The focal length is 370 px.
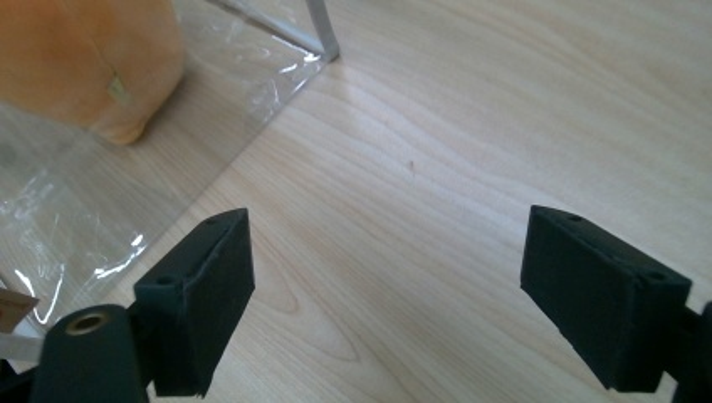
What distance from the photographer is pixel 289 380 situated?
17.9cm

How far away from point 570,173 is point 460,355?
114 mm

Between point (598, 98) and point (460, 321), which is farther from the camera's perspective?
point (598, 98)

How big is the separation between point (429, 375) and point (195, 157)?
0.186 metres

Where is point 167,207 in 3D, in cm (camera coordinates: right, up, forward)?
(-11.5, -0.4, 22.2)

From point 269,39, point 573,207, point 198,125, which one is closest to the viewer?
point 573,207

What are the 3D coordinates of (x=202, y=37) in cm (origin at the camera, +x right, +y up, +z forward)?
(-11.4, 12.2, 27.1)

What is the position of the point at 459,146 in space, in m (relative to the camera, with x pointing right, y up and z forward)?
(0.061, 0.032, 0.213)

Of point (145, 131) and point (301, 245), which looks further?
point (145, 131)

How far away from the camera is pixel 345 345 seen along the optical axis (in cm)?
18.1

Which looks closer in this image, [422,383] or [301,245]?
[422,383]

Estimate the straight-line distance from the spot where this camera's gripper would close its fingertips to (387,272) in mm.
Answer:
85

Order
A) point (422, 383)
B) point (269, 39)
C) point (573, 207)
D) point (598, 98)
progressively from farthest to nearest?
point (269, 39) > point (598, 98) > point (573, 207) > point (422, 383)

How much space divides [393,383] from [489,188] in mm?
113

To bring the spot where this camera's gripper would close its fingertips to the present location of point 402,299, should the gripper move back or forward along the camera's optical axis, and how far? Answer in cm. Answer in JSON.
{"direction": "forward", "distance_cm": 7.3}

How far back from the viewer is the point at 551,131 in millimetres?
210

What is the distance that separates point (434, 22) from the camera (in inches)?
9.83

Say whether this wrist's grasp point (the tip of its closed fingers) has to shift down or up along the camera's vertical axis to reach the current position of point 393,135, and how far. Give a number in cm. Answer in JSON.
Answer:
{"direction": "up", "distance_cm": 4.6}

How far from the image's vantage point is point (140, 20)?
196 mm

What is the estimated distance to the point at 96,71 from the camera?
19.0 centimetres

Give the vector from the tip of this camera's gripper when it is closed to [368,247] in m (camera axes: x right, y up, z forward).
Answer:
(-0.002, -0.019, 0.085)

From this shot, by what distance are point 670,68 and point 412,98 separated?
15.3 centimetres

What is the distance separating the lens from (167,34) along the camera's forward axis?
0.216 m

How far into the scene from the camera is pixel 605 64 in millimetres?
221

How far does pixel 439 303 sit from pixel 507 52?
16.4cm

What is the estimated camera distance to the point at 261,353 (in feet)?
0.606

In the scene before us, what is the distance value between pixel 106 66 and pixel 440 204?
0.635 ft
